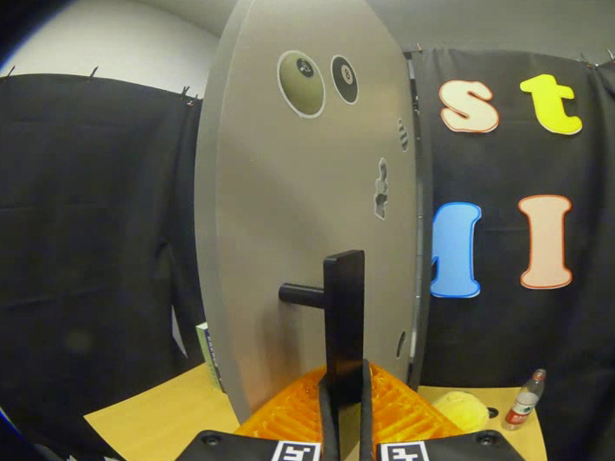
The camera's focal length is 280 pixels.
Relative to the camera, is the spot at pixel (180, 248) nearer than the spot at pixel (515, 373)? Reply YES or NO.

NO

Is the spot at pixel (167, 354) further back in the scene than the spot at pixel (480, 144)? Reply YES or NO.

YES

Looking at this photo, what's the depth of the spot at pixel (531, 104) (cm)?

59cm

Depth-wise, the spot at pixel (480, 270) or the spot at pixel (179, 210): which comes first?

the spot at pixel (480, 270)

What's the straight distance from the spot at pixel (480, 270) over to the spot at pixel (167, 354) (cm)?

136cm

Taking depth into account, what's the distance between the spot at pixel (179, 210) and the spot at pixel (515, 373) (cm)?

151cm

